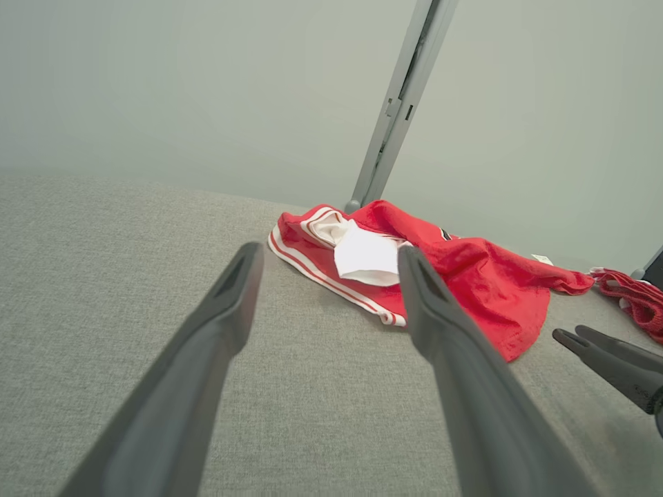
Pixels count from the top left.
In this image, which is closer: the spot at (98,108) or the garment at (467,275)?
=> the garment at (467,275)
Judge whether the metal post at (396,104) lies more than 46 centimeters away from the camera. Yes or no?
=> yes
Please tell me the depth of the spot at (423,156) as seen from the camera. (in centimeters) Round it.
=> roughly 85 centimeters
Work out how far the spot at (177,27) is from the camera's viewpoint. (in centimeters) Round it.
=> roughly 61 centimeters
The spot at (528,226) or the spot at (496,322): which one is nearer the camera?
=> the spot at (496,322)
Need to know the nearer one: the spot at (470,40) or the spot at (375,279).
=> the spot at (375,279)
